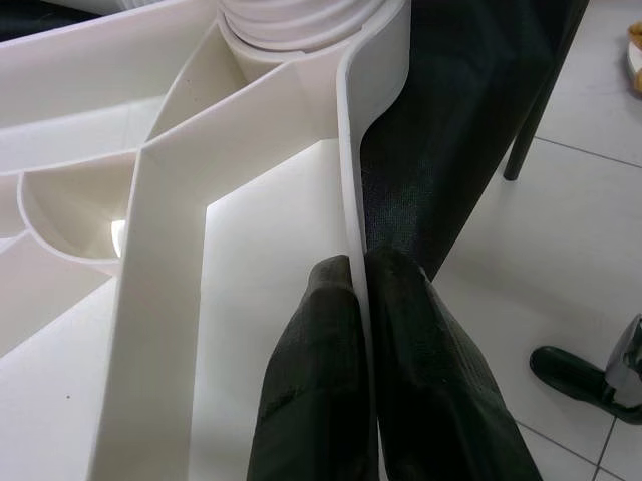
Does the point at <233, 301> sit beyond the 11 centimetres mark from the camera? Yes
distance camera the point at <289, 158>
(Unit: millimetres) Roughly 150 millimetres from the viewpoint.
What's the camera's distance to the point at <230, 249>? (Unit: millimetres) 144 millimetres, roughly.
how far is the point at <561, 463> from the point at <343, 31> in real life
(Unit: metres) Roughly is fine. About 0.76 metres, straight-line.
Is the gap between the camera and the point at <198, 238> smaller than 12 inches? Yes
